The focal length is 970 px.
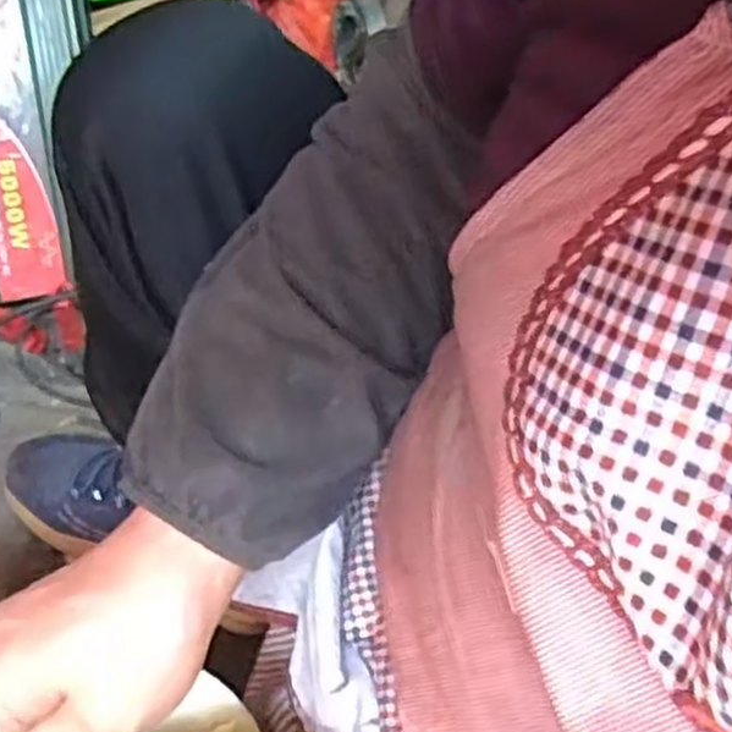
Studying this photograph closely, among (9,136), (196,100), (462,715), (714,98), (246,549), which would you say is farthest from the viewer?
(9,136)

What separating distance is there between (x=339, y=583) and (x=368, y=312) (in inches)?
4.94

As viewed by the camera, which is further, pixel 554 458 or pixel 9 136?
pixel 9 136

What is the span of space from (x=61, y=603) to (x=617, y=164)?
248 mm

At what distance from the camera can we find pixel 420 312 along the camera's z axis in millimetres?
400

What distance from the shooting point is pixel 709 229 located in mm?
199

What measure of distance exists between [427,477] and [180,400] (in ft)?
0.325

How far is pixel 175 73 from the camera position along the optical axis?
0.455m

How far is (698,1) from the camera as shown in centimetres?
20.0

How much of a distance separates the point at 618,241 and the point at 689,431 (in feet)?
0.147

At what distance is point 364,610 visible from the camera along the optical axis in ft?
1.382

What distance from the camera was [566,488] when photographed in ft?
0.737

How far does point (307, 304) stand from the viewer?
1.292ft

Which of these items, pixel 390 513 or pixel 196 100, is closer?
pixel 390 513

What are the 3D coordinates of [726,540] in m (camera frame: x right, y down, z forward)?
(0.069, 0.034, 0.198)

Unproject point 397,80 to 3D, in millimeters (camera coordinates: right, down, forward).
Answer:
(11, -113, 399)

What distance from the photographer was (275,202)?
0.411 metres

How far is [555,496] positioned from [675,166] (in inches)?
2.95

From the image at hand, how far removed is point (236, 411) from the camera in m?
0.372

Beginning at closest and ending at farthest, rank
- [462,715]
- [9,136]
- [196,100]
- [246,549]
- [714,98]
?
[714,98] → [462,715] → [246,549] → [196,100] → [9,136]

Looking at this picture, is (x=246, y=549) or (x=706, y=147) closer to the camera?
(x=706, y=147)

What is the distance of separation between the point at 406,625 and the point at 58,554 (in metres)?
0.580

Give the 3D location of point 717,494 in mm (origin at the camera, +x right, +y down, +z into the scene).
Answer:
(68, 26, 199)
